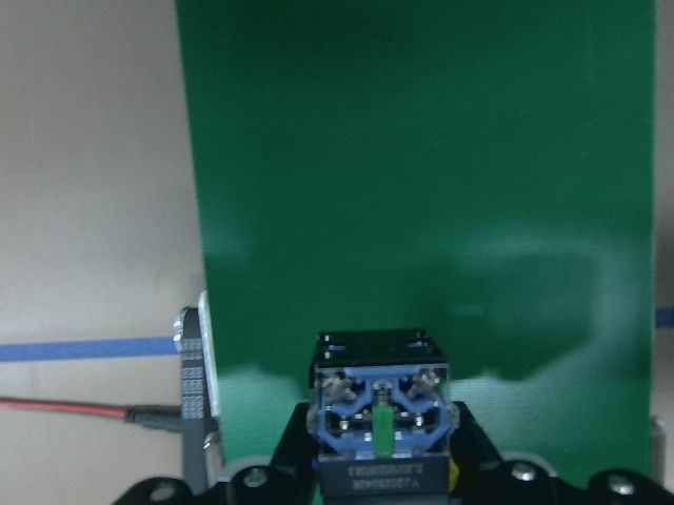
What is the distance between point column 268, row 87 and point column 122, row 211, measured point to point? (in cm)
12.7 centimeters
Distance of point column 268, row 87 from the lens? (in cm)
16.1 centimeters
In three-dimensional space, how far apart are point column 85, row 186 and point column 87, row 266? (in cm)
4.1 centimeters
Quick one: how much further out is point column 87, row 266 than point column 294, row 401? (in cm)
7.8 centimeters
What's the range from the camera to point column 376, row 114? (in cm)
15.9 centimeters
